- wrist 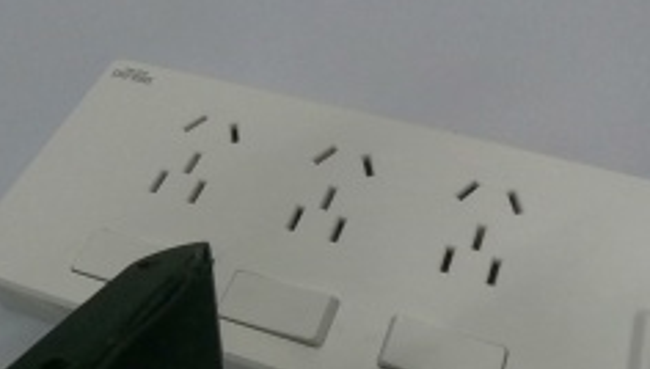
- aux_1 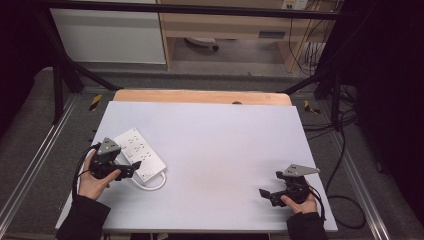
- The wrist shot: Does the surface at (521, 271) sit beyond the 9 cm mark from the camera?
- yes
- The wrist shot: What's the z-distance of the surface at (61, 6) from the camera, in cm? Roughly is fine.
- 28 cm
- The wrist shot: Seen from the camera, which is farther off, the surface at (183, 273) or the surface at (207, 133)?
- the surface at (207, 133)
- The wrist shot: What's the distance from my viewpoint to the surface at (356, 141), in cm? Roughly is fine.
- 18 cm
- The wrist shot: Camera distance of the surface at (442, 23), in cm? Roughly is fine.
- 25 cm
